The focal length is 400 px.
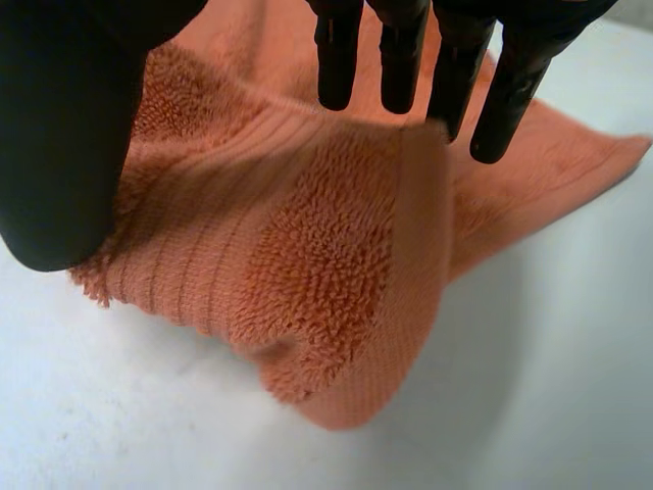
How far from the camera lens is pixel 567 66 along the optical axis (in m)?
0.341

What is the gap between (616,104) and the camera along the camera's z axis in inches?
11.59

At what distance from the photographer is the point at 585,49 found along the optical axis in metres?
0.378

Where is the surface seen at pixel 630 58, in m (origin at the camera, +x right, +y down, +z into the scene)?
(0.286, -0.170, 0.371)

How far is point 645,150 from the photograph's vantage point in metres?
0.241

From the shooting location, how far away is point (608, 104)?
293 millimetres

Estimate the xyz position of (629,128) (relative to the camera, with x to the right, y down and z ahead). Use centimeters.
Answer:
(20.7, -7.7, 27.0)

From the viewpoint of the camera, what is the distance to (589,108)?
286mm

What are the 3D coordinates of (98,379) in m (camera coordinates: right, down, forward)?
(-0.091, 0.056, 0.161)

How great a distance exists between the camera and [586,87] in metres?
0.313

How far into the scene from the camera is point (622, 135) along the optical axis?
261 millimetres

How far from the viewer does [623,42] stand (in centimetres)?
40.6
